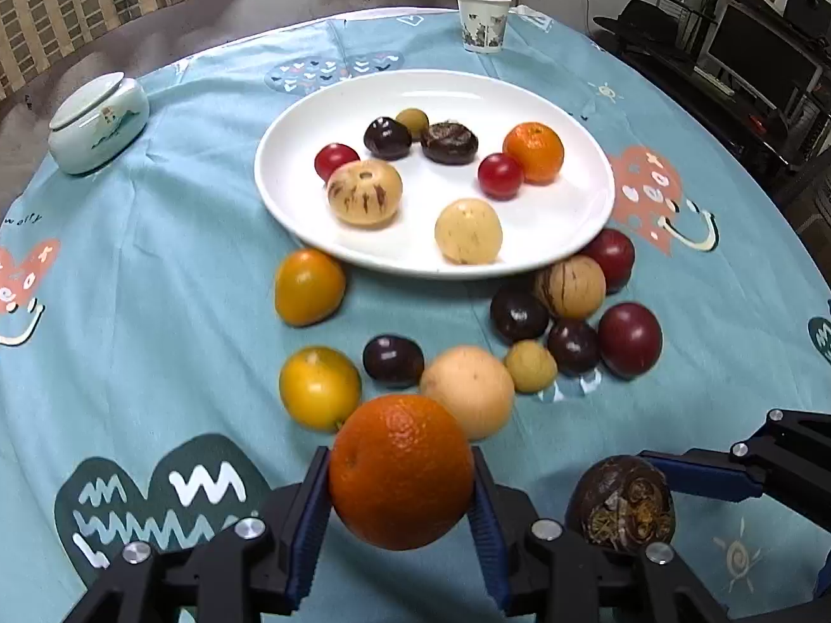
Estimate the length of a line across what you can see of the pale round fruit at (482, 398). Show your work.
Actual size ~ 4.4 cm
Endpoints: (438, 355), (507, 422)
Apparent size = sqrt((507 - 438)**2 + (422 - 355)**2) = 96 px
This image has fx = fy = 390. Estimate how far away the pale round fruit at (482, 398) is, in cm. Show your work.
Depth = focal length * actual size / apparent size = 390 * 4.4 / 96 = 17.9 cm
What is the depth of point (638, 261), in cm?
23.4
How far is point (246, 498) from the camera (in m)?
0.171
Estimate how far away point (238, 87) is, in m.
0.350
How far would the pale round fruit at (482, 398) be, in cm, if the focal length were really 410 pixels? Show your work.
Depth = focal length * actual size / apparent size = 410 * 4.4 / 96 = 18.8 cm
